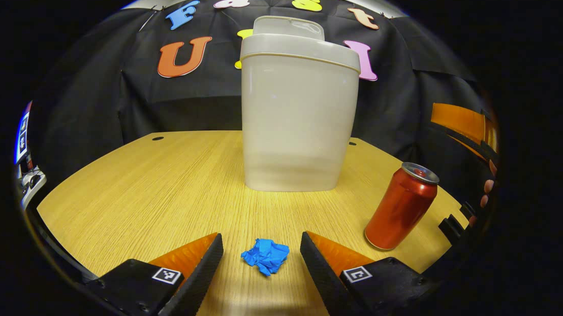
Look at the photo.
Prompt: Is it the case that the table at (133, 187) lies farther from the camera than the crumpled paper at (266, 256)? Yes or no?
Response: Yes.

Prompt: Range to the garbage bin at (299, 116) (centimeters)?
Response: It's 22.7 cm away.

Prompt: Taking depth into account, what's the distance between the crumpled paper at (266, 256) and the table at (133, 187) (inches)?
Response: Roughly 11.3 in.

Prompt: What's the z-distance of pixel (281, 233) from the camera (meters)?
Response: Around 0.185 m.

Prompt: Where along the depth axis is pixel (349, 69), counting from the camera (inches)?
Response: Approximately 7.9 in.

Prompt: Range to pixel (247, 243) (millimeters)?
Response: I'd estimate 163 mm.

